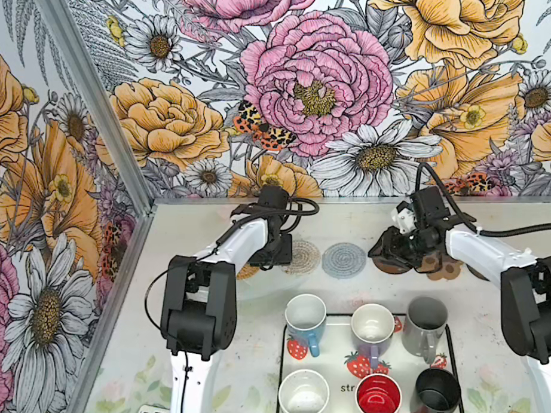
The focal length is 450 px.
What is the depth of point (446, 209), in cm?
90.0
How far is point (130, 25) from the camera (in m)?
0.92
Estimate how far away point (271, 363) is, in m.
0.94
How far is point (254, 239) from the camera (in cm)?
78.1
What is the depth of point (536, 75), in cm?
101.7
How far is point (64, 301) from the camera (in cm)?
92.9
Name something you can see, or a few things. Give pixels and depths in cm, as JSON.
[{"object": "blue grey woven coaster", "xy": [340, 260], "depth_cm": 110.9}, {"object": "grey mug", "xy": [426, 314], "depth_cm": 90.8}, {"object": "strawberry print serving tray", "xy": [348, 376], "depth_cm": 92.5}, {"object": "black mug", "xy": [438, 390], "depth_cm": 88.0}, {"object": "blue floral mug", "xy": [305, 314], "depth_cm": 94.2}, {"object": "red interior white mug", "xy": [378, 397], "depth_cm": 87.1}]
